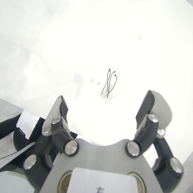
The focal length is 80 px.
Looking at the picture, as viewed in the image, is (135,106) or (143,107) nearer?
(143,107)

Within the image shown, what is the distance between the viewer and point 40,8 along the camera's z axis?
0.24 meters

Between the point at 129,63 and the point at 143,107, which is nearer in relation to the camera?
the point at 143,107

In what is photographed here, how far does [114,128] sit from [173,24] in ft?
1.41

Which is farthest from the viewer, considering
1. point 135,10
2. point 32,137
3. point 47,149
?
point 32,137

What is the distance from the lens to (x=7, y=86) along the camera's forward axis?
0.29 m

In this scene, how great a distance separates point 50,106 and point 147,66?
0.37 metres

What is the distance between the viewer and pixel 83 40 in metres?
0.26

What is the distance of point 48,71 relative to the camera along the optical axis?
0.28 meters

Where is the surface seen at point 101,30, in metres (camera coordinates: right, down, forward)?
(0.016, -0.215, 0.249)

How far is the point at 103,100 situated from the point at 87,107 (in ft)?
0.21

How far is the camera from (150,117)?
0.07m

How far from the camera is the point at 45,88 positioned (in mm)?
290

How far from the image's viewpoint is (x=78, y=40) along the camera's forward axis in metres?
0.26

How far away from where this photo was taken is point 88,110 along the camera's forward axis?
30.7cm

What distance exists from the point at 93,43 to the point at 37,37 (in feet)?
0.57

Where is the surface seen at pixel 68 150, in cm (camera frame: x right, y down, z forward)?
(-1.8, 3.5, 5.9)

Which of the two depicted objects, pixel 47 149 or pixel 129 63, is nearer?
pixel 47 149

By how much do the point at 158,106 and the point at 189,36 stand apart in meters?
0.39

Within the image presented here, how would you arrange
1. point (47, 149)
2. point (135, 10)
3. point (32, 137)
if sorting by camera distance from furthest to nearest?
point (32, 137) > point (135, 10) > point (47, 149)

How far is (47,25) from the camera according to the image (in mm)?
247

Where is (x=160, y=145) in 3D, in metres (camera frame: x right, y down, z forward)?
(0.056, 0.043, 0.071)

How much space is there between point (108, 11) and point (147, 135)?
34.7cm
